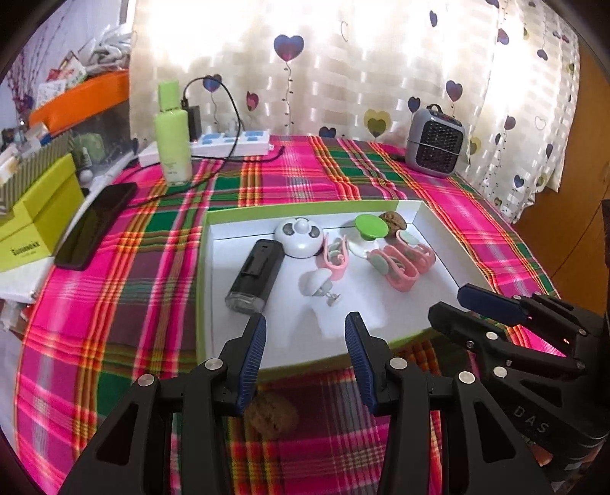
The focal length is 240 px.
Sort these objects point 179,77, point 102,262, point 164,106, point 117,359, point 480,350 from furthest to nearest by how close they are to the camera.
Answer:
point 179,77
point 164,106
point 102,262
point 117,359
point 480,350

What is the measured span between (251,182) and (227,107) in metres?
0.302

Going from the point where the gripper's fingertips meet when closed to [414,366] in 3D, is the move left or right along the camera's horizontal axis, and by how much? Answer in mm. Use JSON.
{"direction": "right", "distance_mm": 40}

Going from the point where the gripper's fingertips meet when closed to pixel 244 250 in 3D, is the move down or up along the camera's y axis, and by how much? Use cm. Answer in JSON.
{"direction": "up", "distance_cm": 4.3}

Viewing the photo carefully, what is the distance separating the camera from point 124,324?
0.148m

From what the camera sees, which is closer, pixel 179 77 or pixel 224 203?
pixel 224 203

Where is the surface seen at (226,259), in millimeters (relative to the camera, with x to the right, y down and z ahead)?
(-71, 1, 205)

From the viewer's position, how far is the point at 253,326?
10.2 centimetres

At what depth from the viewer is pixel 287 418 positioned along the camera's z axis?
0.106 metres

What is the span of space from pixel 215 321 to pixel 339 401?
10.5 cm

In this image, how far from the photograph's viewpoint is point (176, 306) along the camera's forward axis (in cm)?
16.7

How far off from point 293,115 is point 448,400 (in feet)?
1.812

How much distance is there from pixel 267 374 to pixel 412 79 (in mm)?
640

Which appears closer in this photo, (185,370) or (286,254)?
(185,370)

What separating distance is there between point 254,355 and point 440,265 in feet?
0.723

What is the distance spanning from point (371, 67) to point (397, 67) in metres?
0.065

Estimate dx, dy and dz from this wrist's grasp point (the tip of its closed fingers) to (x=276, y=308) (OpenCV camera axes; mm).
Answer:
(-21, 4, 47)

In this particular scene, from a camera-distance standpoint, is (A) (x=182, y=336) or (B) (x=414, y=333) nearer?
(B) (x=414, y=333)

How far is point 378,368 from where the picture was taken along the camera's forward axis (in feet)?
0.246

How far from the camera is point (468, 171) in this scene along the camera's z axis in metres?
0.545

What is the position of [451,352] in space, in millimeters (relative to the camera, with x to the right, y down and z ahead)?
(124, 78, 159)

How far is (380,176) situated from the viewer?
1.192 ft

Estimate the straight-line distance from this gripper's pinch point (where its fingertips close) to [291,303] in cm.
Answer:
5.3

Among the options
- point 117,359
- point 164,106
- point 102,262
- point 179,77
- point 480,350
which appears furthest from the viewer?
point 179,77

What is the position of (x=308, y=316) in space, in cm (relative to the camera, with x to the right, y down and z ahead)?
(0.3, 4.4, 17.5)

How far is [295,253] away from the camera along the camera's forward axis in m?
0.208

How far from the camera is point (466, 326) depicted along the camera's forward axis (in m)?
0.108
